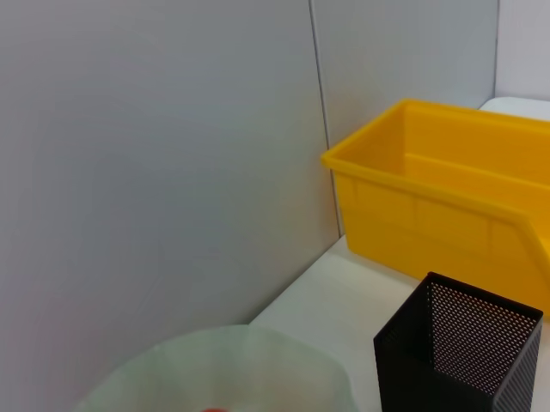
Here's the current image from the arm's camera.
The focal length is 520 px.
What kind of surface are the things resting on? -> A flat white surface
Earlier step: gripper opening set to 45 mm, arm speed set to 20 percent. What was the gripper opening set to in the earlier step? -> 45 mm
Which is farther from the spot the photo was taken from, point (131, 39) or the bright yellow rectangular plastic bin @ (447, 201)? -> the bright yellow rectangular plastic bin @ (447, 201)
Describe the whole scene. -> A white surface runs alongside a plain grey panel. On it are a yellow plastic bin and, in front of that, a black mesh container with an open top. At the bottom of the view is part of a pale greenish, rounded object that looks like a bowl, with a bit of something red showing.
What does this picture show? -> A yellow plastic bin, a black mesh container and part of a pale, rounded bowl-like object sit on a white surface beside a grey panel.
